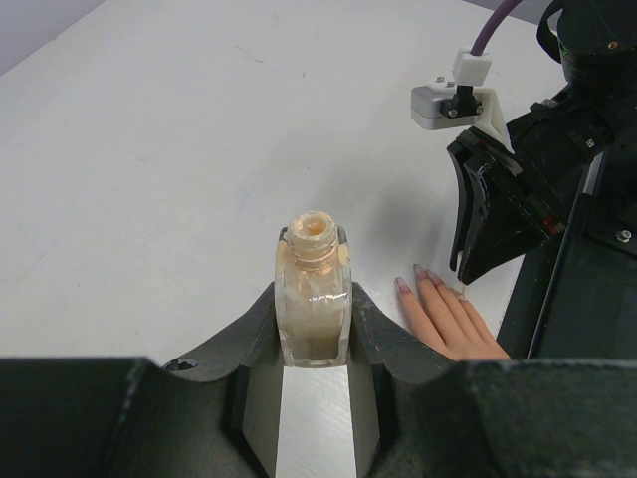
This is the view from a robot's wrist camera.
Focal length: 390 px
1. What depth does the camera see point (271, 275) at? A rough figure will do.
40 cm
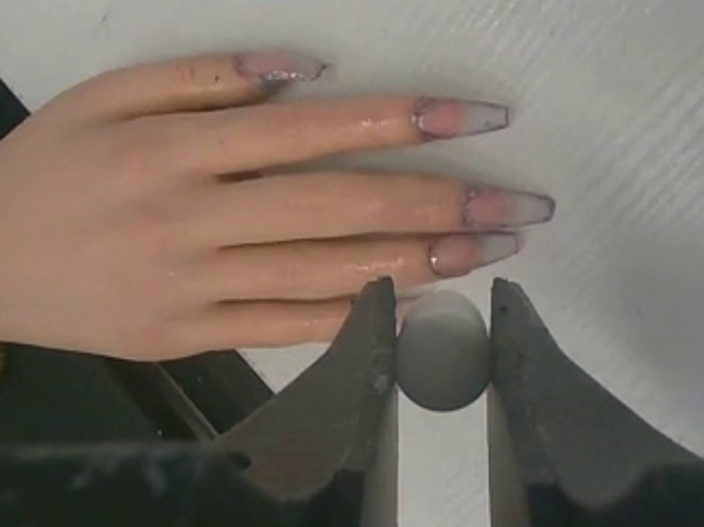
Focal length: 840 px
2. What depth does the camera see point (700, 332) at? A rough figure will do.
20 cm
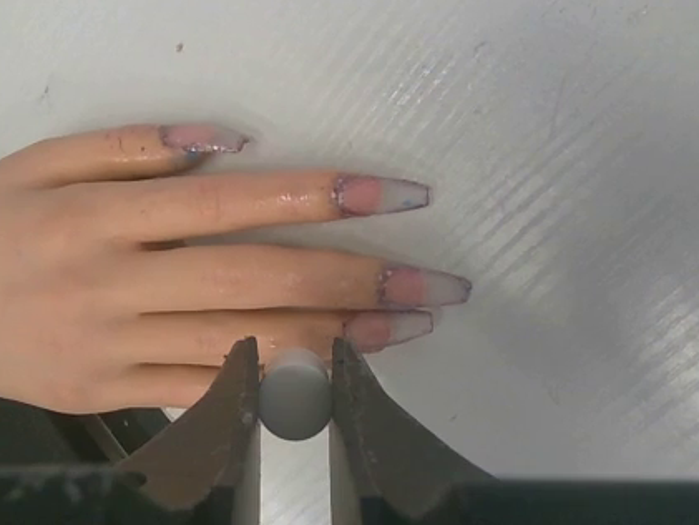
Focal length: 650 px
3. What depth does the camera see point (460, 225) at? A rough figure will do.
17 cm
